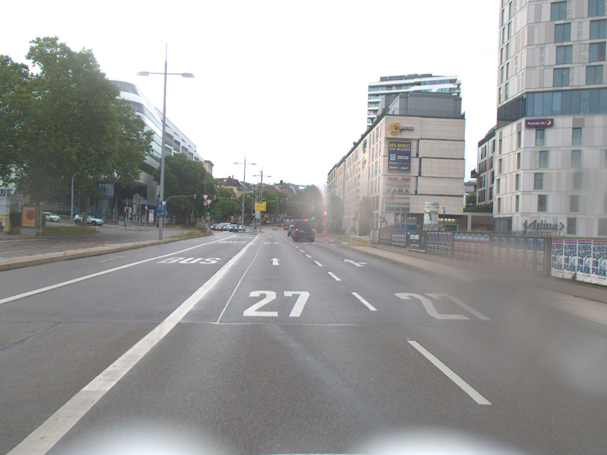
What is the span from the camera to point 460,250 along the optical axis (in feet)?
71.8

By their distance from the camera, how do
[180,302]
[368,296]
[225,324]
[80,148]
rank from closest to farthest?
[225,324] < [180,302] < [368,296] < [80,148]

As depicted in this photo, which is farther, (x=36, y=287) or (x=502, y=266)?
(x=502, y=266)

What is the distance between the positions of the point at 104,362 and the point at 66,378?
59cm

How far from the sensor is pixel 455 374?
6598 millimetres

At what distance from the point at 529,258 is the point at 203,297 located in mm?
8499

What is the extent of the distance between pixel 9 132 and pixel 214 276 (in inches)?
1705

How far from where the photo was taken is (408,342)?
8.41 meters

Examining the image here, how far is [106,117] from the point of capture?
55357 millimetres

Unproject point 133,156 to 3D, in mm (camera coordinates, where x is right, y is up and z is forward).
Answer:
(-20840, 8359, 76100)

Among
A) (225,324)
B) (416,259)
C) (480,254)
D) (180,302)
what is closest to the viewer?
(225,324)

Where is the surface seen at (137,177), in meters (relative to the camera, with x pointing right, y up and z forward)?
(-20.46, 5.89, 76.21)

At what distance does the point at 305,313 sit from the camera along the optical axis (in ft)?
35.4

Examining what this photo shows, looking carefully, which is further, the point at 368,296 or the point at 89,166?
the point at 89,166

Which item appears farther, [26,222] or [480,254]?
[26,222]

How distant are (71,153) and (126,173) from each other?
2184cm

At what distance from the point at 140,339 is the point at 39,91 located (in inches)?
2057

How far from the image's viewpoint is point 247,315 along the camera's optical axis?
10.5m

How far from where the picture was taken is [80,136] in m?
54.9

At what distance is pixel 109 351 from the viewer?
735cm

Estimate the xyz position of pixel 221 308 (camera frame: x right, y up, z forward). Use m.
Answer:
(-1.49, -1.40, 11.32)

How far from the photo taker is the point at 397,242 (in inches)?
1302

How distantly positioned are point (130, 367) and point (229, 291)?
7801 mm
